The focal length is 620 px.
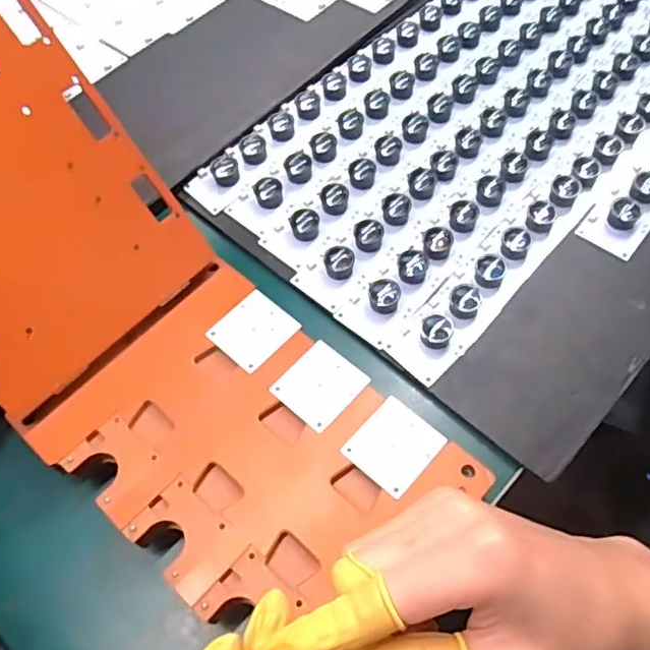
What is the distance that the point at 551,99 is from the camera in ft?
1.78

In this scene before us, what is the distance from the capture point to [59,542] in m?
0.39

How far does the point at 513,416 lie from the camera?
1.316 ft

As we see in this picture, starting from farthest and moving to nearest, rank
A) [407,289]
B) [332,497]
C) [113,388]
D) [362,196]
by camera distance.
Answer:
[362,196] → [407,289] → [113,388] → [332,497]

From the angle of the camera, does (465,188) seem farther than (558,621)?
Yes

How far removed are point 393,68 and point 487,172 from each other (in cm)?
14.5

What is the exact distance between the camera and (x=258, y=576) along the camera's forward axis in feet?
1.10

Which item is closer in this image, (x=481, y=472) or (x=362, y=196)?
(x=481, y=472)

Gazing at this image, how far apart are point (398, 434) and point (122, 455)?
0.17 m

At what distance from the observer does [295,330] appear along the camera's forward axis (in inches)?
15.99

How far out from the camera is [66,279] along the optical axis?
0.38 m

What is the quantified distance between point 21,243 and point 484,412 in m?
0.30

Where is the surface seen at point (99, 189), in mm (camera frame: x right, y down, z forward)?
(-137, -82, 381)

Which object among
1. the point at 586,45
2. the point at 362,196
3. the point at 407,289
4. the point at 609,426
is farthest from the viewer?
the point at 609,426

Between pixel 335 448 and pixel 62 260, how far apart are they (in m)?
0.20

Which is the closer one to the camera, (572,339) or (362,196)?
(572,339)

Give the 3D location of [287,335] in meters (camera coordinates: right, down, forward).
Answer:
(-0.024, 0.007, 0.405)

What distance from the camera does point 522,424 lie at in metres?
0.40

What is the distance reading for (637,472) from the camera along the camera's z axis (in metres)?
0.90

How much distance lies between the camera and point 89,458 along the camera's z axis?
14.73 inches

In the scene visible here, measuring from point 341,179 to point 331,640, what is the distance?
373mm

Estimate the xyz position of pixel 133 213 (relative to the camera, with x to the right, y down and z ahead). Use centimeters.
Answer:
(-12.0, -7.0, 39.4)

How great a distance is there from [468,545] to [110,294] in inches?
10.89
